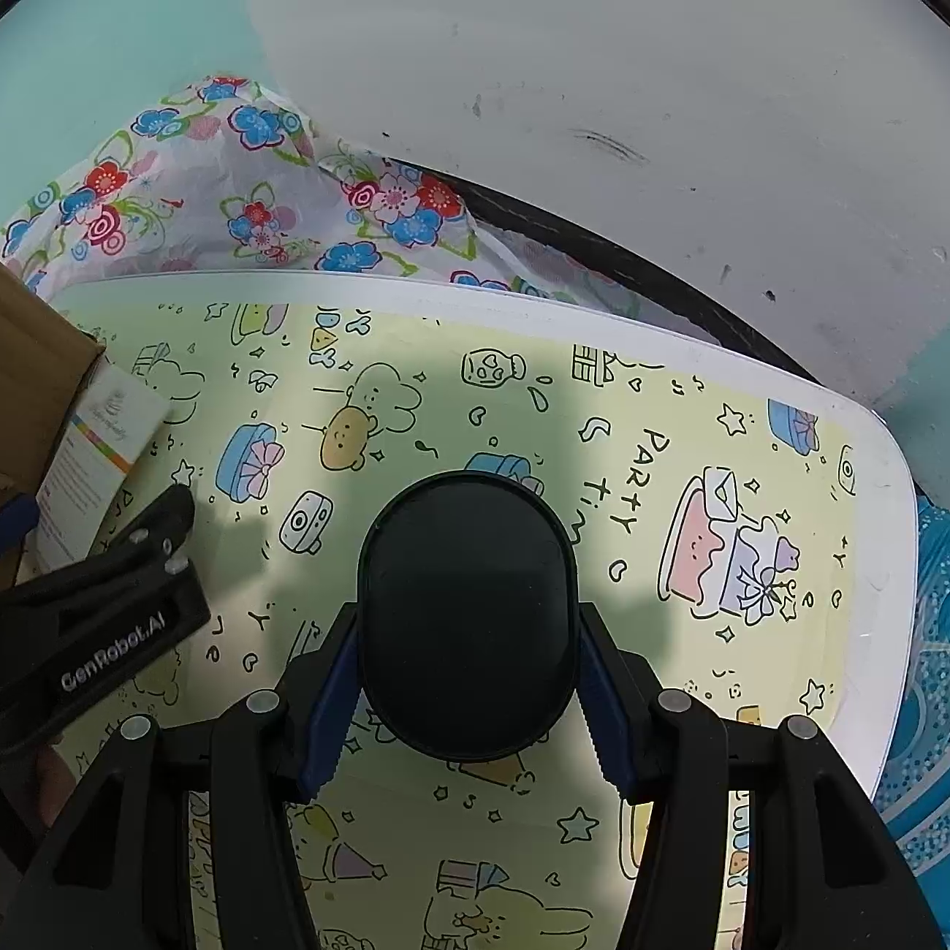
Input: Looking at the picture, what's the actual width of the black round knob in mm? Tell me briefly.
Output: That'd be about 56 mm.
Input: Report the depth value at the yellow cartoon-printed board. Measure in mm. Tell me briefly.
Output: The yellow cartoon-printed board sits about 154 mm away.
